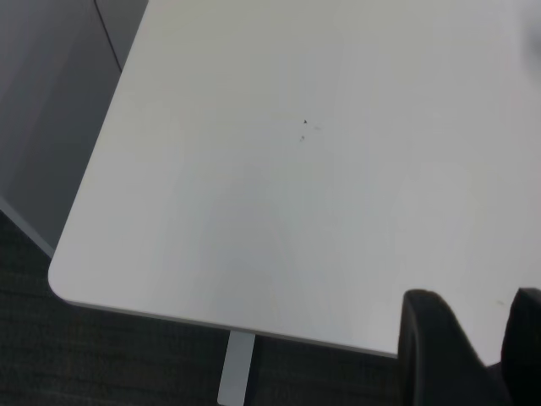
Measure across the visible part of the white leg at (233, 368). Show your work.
Real span ~ 5.5 cm
Endpoints: (223, 367), (248, 371)
Apparent span = sqrt((248 - 223)**2 + (371 - 367)**2) = 25 px
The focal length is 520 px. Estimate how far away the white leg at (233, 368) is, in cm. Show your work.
Distance = focal length * real span / apparent span = 520 * 5.5 / 25 = 114.4 cm
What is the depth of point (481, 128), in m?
0.566
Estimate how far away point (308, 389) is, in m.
1.115
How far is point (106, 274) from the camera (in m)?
0.502
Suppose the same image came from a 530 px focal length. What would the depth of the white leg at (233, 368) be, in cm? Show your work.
Distance = focal length * real span / apparent span = 530 * 5.5 / 25 = 116.6 cm
